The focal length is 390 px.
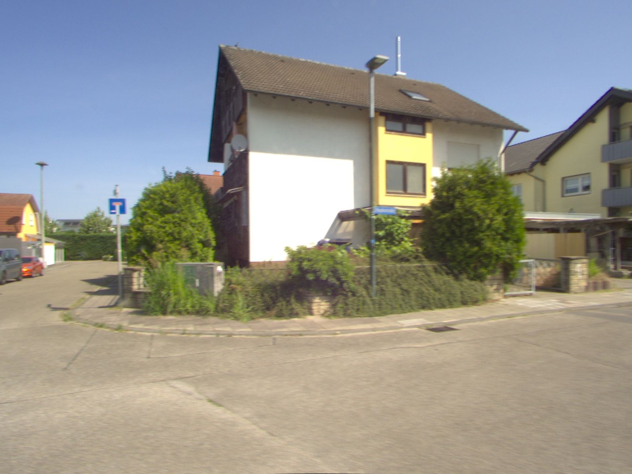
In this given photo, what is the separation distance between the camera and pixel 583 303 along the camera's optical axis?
31.6ft

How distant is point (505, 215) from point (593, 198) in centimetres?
2226

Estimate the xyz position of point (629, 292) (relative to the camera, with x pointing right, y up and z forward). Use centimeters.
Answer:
(929, -159, 1139)

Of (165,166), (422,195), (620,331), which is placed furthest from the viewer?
(165,166)

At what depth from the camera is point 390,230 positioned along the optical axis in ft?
44.2

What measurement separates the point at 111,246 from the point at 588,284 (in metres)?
67.6

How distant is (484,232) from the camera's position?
30.0ft

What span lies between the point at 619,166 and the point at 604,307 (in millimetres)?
21891

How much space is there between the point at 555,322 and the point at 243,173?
37.6ft

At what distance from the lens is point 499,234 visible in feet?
30.5

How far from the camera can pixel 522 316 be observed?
8175 mm

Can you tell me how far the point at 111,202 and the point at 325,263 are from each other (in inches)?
240

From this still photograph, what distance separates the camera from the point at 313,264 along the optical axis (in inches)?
310

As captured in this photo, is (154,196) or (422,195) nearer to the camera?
(154,196)

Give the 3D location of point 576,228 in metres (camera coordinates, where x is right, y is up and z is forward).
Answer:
(11.69, 0.34, 17.31)

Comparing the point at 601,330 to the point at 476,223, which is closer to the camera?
the point at 601,330

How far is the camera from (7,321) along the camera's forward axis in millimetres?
8555

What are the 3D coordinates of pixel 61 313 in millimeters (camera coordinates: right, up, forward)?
(-6488, -1872, 9908)

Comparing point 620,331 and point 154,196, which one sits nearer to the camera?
point 620,331

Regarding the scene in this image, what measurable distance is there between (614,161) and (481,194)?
72.4ft

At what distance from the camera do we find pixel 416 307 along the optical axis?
854cm

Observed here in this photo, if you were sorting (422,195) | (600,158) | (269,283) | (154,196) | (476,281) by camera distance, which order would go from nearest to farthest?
(269,283) < (476,281) < (154,196) < (422,195) < (600,158)

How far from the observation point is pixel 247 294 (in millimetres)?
8496
